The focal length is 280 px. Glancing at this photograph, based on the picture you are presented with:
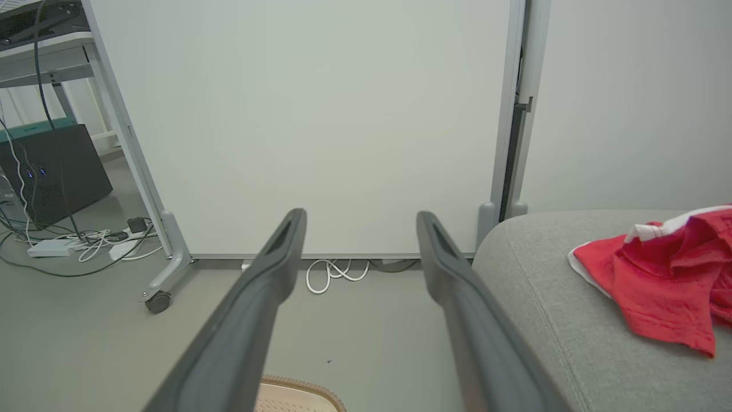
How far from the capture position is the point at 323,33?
1.986ft

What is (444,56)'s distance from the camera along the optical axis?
599mm

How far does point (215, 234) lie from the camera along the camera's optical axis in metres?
0.890

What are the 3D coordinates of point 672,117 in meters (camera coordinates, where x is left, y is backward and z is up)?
(-0.686, -0.583, 0.195)

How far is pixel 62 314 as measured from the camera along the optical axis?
82.6 centimetres

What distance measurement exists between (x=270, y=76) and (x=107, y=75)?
451 mm

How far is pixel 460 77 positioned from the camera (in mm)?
614

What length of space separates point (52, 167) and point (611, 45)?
7.860ft

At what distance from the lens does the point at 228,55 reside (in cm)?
64.8

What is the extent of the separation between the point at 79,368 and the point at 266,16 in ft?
3.132

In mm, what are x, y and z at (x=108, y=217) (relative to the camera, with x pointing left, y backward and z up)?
(1438, -1537, -68)

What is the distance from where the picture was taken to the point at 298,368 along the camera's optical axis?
62.0 centimetres

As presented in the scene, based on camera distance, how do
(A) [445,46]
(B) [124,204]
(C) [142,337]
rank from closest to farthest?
(A) [445,46], (C) [142,337], (B) [124,204]

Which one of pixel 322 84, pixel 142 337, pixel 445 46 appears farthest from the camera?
pixel 142 337

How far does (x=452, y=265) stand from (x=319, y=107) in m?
0.663

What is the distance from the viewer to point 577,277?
0.310 metres

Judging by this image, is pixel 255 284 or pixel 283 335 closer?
pixel 255 284

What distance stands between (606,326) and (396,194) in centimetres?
54.2

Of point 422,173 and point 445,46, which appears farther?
point 422,173

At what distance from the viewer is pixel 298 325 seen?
0.732 m

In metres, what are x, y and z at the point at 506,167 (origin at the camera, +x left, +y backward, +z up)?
(-0.362, -0.708, 0.095)

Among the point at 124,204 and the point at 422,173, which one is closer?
the point at 422,173

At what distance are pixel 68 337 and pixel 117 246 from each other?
1.599 ft
